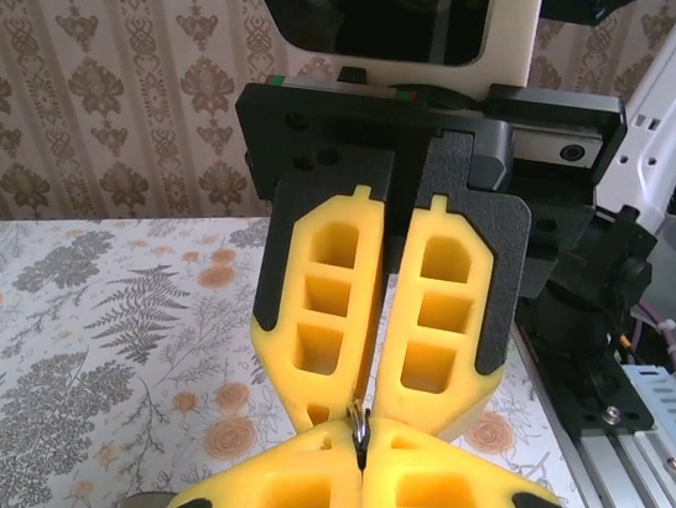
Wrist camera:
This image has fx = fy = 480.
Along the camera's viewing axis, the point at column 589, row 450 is 357 mm out.
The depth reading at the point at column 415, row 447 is 77 mm.
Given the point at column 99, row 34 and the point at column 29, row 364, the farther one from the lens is the point at column 99, row 34.
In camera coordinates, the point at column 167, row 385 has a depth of 417 mm.
